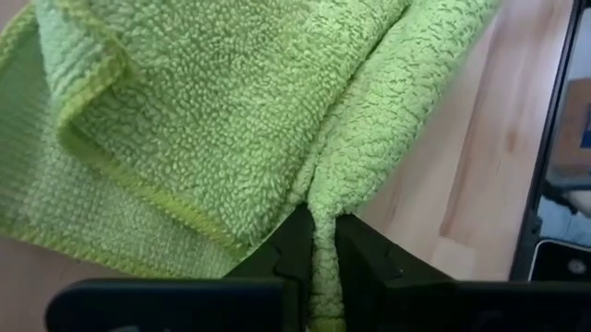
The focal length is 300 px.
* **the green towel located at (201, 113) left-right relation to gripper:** left
